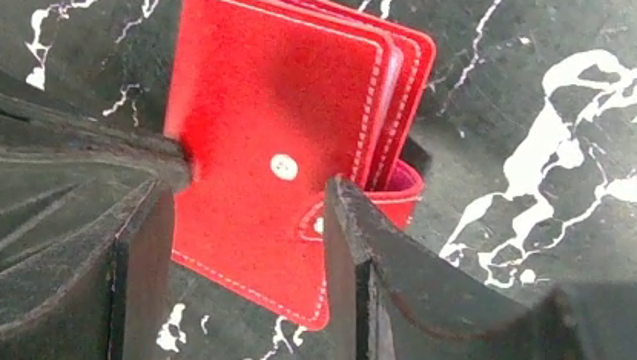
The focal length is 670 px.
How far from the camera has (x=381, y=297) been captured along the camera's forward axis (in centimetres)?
8.1

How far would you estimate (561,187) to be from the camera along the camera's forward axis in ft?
0.663

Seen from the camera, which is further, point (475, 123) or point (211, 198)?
point (211, 198)

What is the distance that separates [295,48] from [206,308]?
0.124m

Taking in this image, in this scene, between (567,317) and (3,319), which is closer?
(567,317)

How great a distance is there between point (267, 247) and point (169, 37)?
79mm

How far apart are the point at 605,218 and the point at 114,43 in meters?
0.171

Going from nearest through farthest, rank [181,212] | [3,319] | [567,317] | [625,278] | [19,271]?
[567,317] < [3,319] < [19,271] < [625,278] < [181,212]

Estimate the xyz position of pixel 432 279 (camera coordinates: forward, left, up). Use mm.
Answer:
(88, -14, -13)

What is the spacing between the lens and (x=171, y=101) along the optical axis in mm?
219

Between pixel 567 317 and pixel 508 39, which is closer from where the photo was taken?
pixel 567 317

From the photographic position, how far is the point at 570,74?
188 millimetres

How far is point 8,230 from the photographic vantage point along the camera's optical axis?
18.3 cm

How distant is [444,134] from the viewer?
20.6 centimetres

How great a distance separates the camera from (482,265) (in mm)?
221

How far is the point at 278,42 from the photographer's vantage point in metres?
0.191

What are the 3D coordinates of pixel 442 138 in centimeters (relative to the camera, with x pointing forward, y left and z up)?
(20.7, -3.8, 1.3)

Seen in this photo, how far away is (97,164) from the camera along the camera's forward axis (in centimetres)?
19.2

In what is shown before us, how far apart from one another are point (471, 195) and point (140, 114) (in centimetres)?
12.0

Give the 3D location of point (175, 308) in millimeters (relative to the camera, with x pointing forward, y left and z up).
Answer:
(274, 58, -52)

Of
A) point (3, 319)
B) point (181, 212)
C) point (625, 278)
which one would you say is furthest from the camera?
point (181, 212)

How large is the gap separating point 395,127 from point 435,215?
0.037m

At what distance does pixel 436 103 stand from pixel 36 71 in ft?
0.501
